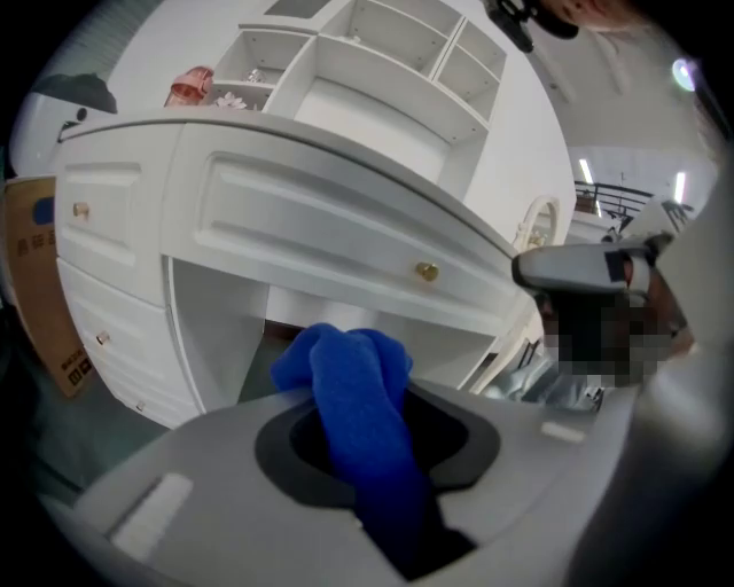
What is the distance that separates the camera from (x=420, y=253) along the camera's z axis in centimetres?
19.6

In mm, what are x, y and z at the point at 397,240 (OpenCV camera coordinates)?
(30, -57, 183)

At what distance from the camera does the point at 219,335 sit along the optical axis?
0.31 metres

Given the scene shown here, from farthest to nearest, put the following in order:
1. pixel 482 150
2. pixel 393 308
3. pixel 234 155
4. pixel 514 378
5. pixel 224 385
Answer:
1. pixel 514 378
2. pixel 482 150
3. pixel 224 385
4. pixel 393 308
5. pixel 234 155

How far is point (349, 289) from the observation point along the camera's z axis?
19.2cm

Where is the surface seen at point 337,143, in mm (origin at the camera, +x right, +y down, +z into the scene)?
(-30, -137, 128)

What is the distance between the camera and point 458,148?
0.60 meters

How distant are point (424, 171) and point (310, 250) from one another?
31.33 inches

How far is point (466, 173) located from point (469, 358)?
2.178 feet

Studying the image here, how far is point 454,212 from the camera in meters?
0.18

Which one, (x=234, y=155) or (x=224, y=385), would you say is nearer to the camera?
(x=234, y=155)

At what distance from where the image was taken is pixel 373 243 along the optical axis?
17.9cm

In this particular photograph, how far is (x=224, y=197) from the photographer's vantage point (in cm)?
12.3

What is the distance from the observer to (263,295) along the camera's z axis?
2.135 ft

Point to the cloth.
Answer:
[356,394]

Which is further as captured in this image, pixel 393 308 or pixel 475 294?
pixel 475 294

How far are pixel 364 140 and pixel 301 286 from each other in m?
0.74

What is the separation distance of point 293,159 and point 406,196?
116 millimetres
